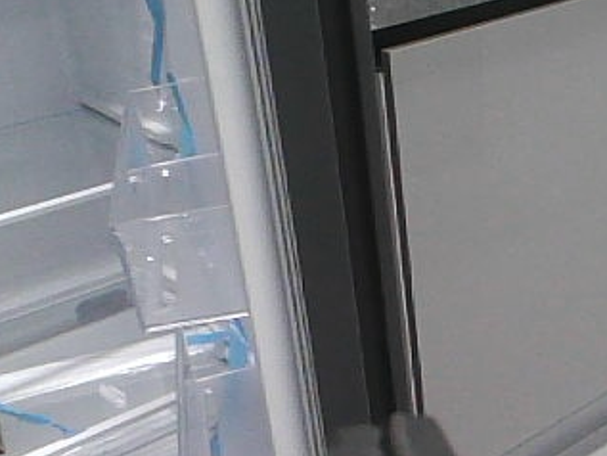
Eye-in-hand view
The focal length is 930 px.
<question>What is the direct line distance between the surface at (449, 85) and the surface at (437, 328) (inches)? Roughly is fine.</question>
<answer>I'd say 14 in.</answer>
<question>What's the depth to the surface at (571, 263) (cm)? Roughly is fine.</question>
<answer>Maybe 150 cm.</answer>
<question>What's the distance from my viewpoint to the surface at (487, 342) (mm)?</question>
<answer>The surface at (487, 342) sits about 1410 mm away.</answer>
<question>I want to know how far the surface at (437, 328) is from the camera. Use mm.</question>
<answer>1337 mm, roughly.</answer>
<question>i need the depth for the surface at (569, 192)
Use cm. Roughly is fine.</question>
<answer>About 145 cm from the camera.</answer>
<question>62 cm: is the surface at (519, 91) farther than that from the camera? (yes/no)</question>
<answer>Yes.</answer>
